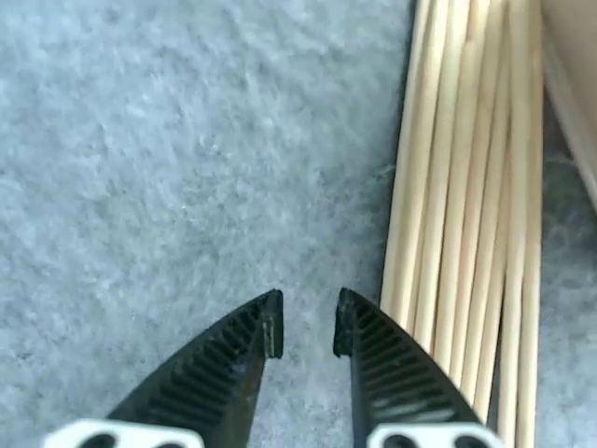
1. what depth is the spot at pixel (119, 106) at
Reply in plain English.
The depth of the spot at pixel (119, 106) is 13.4 cm.
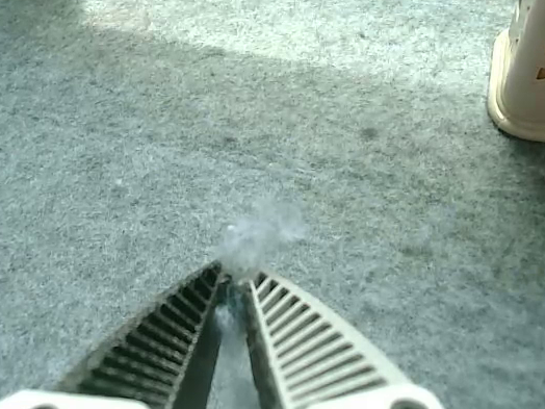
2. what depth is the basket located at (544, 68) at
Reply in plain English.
The depth of the basket located at (544, 68) is 18.4 cm.
